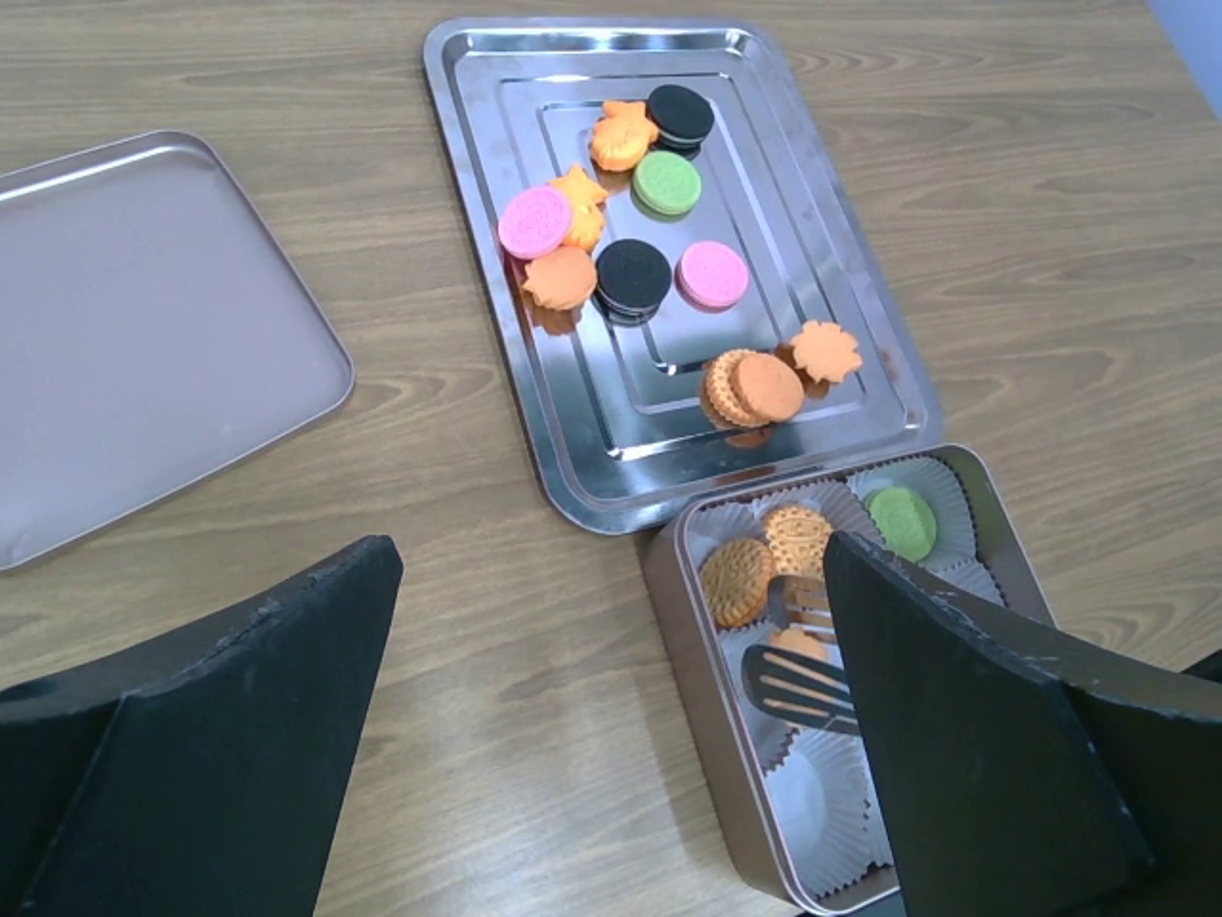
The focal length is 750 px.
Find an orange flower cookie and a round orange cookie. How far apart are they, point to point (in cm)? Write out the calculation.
Orange flower cookie: at (562, 277), depth ≈ 42.1 cm
Round orange cookie: at (736, 577), depth ≈ 36.7 cm
Offset across the image ≈ 18.4 cm
Depth offset = 42.1 - 36.7 = 5.4 cm
Total distance = sqrt(offset across the image^2 + depth offset^2) = sqrt(18.4^2 + 5.4^2) = 19.2 cm
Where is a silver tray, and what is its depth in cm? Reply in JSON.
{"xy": [625, 444], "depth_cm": 41.5}
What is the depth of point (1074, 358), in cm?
53.1
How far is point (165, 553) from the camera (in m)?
0.34
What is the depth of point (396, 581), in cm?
15.4
